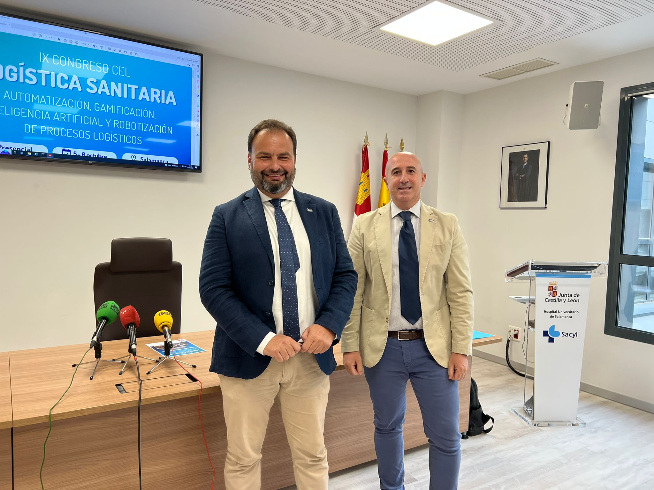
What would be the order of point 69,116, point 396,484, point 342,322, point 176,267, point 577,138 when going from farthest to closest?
1. point 577,138
2. point 69,116
3. point 176,267
4. point 396,484
5. point 342,322

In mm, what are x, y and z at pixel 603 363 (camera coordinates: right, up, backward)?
(2340, -1003, -3975)

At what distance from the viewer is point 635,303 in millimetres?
3824

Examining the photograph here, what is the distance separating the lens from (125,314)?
203 cm

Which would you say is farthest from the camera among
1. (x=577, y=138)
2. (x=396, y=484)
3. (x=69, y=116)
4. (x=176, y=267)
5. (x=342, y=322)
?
(x=577, y=138)

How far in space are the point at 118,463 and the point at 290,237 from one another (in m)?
1.11

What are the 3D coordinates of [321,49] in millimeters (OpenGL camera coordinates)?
(-47, 1648, -3959)

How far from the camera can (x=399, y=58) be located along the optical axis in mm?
4125

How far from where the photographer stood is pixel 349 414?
8.09 ft

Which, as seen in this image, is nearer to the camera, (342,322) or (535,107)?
(342,322)

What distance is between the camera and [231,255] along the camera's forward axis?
5.65 feet

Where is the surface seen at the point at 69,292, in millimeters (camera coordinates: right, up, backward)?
(-1988, -366, -3621)

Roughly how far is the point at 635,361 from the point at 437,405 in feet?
8.89

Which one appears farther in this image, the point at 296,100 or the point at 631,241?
the point at 296,100

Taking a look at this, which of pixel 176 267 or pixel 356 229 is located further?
pixel 176 267

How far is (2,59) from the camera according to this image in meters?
3.18

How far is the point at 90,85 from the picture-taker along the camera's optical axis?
11.4 ft

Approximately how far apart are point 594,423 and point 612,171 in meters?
2.02

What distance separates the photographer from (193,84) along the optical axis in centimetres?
391

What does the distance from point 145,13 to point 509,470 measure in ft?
12.4

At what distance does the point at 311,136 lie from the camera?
4.69 metres

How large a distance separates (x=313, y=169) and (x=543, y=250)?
236cm

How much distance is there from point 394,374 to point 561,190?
3132mm
